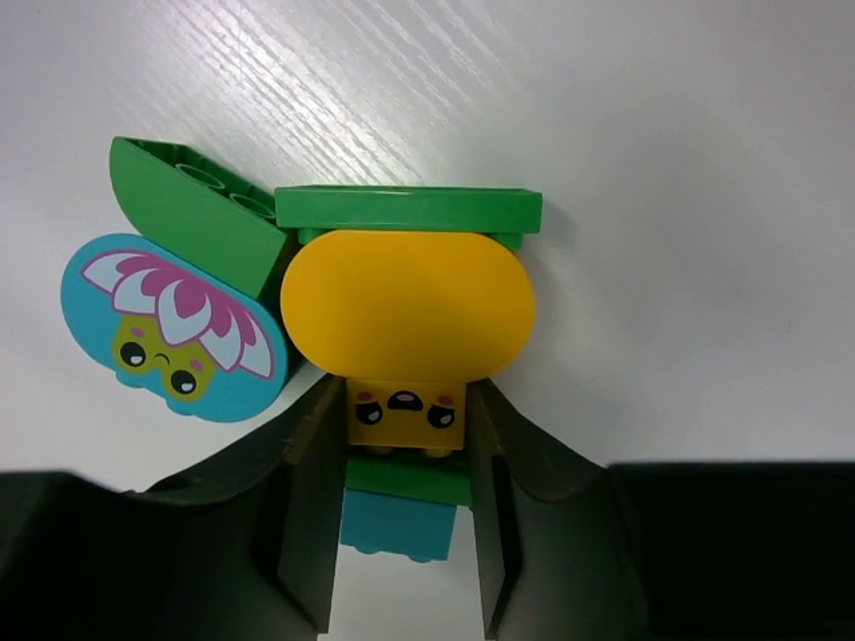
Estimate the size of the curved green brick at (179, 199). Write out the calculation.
Physical size ~ 4.8 cm
Opposite edges: (110, 160), (285, 260)
Size in the image = sqrt((285 - 110)**2 + (260 - 160)**2) = 202 px
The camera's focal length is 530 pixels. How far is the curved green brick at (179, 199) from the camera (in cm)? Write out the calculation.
Depth = focal length * physical size / size in the image = 530 * 4.8 / 202 = 12.6 cm
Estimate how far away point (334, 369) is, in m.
0.134
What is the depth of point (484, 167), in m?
0.148
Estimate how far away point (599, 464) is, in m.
0.170
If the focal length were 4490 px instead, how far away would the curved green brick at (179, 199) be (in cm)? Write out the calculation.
Depth = focal length * physical size / size in the image = 4490 * 4.8 / 202 = 106.7 cm
